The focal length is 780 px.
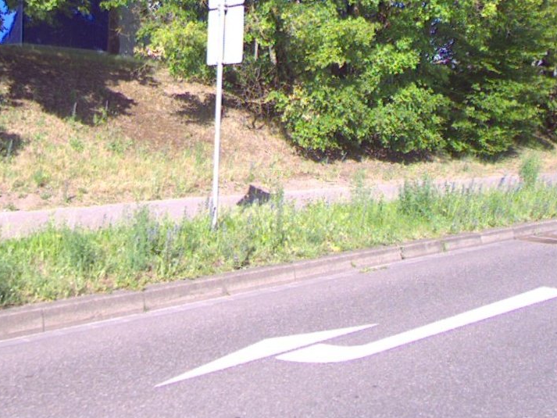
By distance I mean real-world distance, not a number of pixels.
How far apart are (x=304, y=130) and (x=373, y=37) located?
7.83ft

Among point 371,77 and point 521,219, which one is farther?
point 371,77

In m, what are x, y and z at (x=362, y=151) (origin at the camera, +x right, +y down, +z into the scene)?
(1.97, -1.37, 19.52)

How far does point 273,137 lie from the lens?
17.9m

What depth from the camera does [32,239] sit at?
7.34 meters

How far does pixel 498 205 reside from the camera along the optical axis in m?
12.6

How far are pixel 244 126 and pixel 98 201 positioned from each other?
728 centimetres

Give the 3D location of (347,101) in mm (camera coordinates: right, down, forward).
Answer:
(1443, -2235, 17296)

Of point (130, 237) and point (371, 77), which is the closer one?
point (130, 237)

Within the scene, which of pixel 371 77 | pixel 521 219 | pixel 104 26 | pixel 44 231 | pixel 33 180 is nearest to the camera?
pixel 44 231

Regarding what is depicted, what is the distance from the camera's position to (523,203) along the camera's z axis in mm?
13280

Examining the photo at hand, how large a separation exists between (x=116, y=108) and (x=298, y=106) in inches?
158

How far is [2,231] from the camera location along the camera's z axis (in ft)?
24.4

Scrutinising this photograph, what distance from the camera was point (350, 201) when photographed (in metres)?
11.4

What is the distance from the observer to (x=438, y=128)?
20.7m

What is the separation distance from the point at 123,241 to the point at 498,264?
4254mm

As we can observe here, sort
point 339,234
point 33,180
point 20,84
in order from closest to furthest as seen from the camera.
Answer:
point 339,234, point 33,180, point 20,84

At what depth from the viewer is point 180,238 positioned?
7512mm

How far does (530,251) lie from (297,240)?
10.6 feet

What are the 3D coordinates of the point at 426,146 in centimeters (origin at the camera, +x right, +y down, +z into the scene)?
(395, -170, 2268)

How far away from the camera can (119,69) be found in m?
17.9

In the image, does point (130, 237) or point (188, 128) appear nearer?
point (130, 237)

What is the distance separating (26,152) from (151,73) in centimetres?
744
